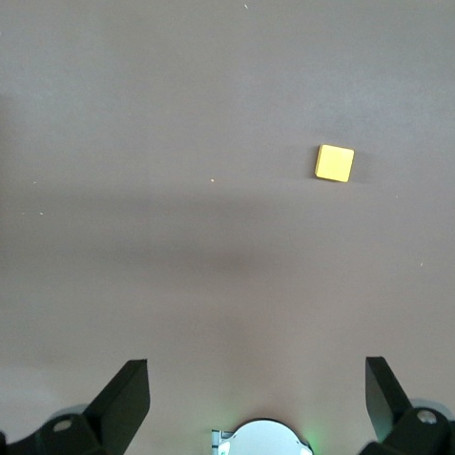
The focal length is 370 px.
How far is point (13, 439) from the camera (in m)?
0.76
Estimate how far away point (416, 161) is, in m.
0.60
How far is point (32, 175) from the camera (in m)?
0.63
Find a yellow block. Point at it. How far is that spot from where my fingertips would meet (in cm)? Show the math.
Where the fingertips would meet: at (257, 364), depth ≈ 16.4 cm
Yellow block: at (335, 159), depth ≈ 56.4 cm
Ahead = object depth - fingertip depth = 56.4 - 16.4 = 40.0 cm
Right of the fingertips ≈ 9.2 cm
Down from the fingertips ≈ -16.8 cm
Distance = sqrt(ahead^2 + right^2 + down^2) = sqrt(40.0^2 + 9.2^2 + (-16.8)^2) = 44.3 cm
